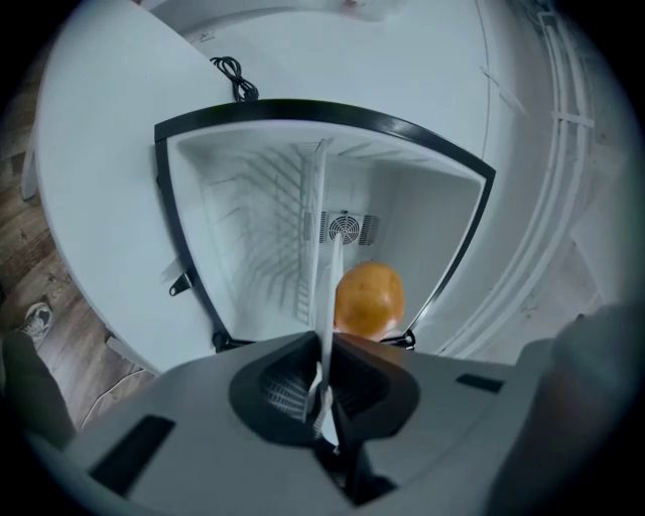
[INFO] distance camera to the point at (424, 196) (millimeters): 266
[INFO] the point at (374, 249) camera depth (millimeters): 441
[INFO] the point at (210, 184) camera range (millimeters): 188
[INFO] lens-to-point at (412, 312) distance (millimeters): 308
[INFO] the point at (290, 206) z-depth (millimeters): 355
